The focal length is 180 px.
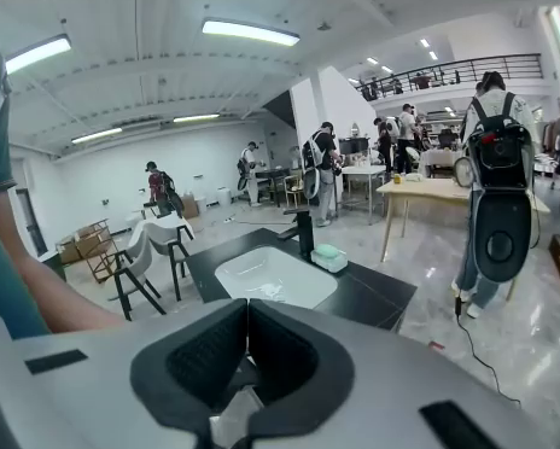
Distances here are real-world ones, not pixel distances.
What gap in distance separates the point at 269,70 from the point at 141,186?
431.1 cm

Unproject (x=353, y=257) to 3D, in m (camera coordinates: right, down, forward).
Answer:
(0.787, 0.357, 1.925)

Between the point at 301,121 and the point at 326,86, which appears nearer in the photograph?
the point at 326,86

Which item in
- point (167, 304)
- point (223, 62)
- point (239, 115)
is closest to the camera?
point (167, 304)

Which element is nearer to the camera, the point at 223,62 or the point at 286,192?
the point at 223,62

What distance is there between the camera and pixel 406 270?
5.175 ft

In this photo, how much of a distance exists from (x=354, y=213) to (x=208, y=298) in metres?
2.966

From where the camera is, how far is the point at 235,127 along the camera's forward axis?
493.2 centimetres

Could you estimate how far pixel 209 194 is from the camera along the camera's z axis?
507.5 cm

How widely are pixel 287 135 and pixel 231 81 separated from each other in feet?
8.729

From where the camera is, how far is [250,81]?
10.138 ft

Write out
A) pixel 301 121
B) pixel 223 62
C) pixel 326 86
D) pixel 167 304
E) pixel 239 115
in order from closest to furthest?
pixel 167 304
pixel 223 62
pixel 326 86
pixel 301 121
pixel 239 115

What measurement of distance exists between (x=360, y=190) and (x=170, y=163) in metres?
4.706

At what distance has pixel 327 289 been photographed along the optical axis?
0.554m

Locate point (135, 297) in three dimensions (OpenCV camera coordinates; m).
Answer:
(-1.631, 0.887, 1.635)

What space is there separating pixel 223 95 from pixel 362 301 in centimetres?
466.4

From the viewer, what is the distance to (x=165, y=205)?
2891mm

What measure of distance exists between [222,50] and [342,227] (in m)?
3.102

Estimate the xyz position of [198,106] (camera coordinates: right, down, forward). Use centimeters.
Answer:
(-180.6, -272.9, 341.9)

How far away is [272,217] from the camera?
3499mm

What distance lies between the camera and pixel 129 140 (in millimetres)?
3456

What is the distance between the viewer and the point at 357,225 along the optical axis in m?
2.626

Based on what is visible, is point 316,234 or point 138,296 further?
point 316,234
